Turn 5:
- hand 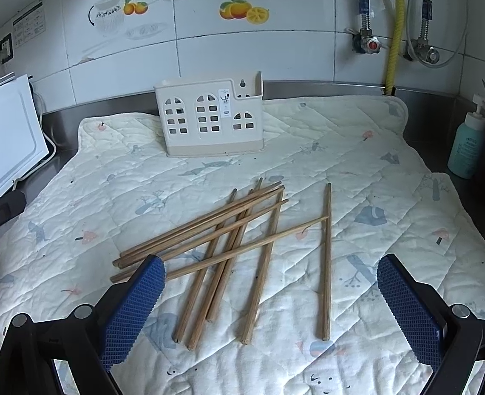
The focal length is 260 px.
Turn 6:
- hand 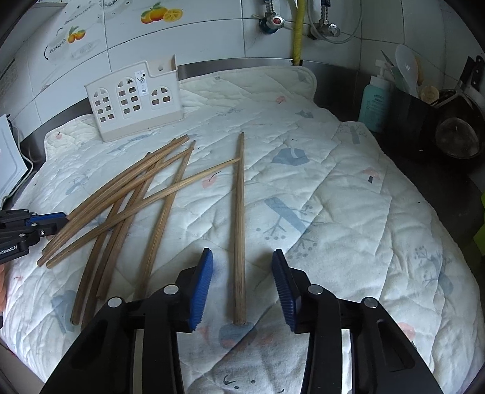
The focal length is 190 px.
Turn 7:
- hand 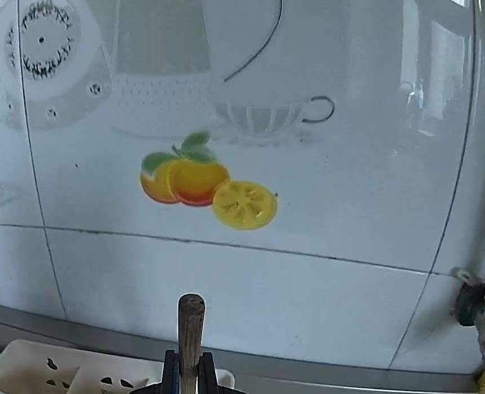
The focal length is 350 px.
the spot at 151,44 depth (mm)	214
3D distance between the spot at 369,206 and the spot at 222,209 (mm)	105
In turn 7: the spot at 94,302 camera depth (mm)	297
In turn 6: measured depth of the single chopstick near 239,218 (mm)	144
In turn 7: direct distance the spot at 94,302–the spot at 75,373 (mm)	74
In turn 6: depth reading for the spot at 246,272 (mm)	116
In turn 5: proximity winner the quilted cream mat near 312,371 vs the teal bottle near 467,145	quilted cream mat
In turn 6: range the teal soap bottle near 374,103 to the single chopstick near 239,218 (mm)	365
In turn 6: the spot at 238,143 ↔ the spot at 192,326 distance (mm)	224
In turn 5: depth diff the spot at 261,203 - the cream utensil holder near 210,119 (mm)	-90
